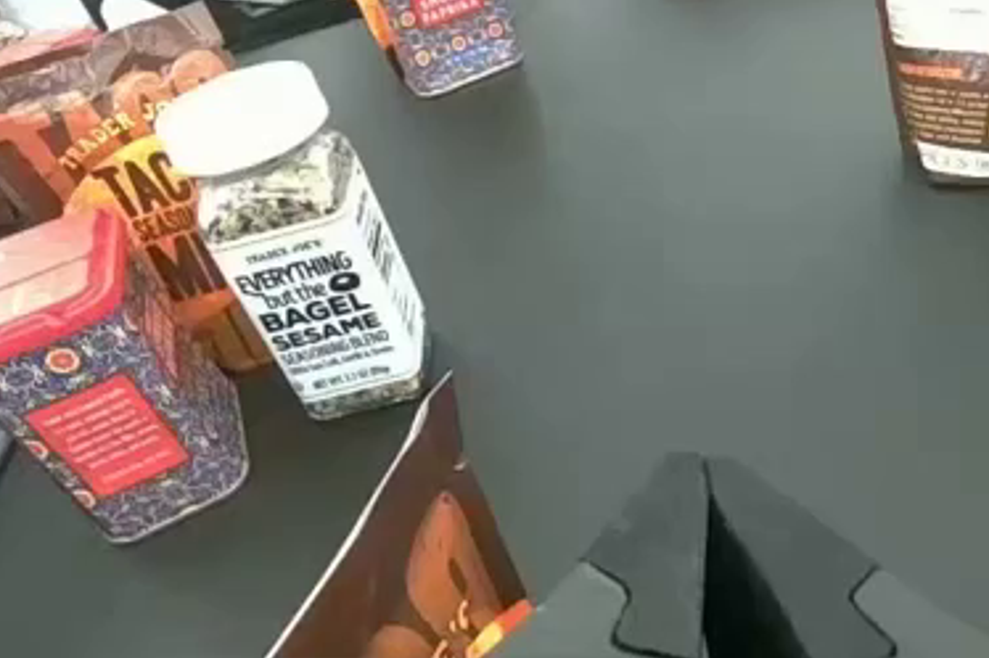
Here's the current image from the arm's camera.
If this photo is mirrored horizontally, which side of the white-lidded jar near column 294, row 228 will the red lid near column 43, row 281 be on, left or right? right
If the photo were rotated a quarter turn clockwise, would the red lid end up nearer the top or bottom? top
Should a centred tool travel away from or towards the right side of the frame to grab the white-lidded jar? away from
